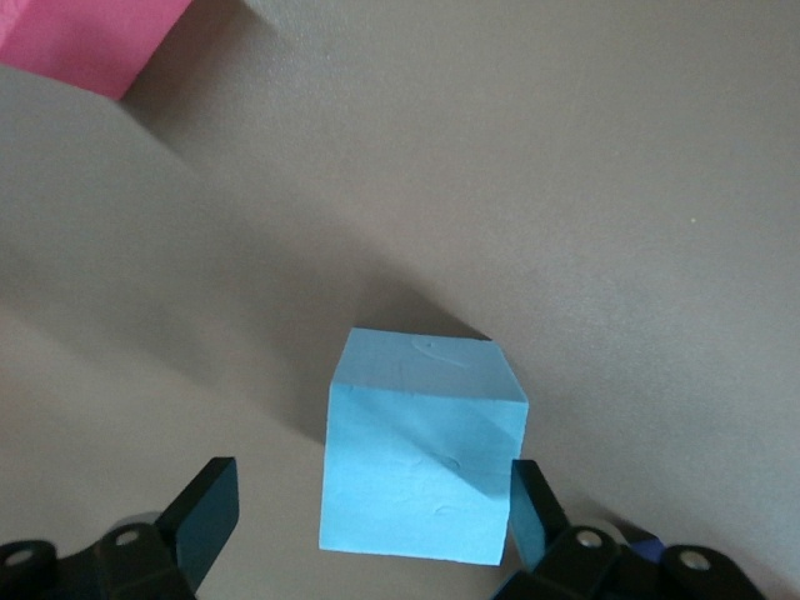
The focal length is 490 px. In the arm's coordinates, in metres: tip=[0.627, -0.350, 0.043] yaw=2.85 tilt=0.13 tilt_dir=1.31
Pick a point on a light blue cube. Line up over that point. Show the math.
Light blue cube: at (418, 459)
Going straight down, the gripper lands at: (373, 488)
Gap right in the picture ≈ 0.016 m
Gap up in the picture ≈ 0.017 m
Picture right, in the arm's axes = (cos(yaw), sin(yaw)) = (cos(2.85), sin(2.85)) = (-0.958, 0.287)
Picture up, in the arm's axes = (-sin(yaw), cos(yaw)) = (-0.287, -0.958)
Move = gap right · picture right + gap up · picture up = 0.016 · (-0.958, 0.287) + 0.017 · (-0.287, -0.958) = (-0.020, -0.012) m
New position = tip + move = (0.627, -0.350) + (-0.020, -0.012) = (0.607, -0.362) m
Length of the move = √((-0.020)² + (-0.012)²) = 0.023 m
Lined up before moving (within 0.02 m)? 0.023 ≥ 0.02, so no
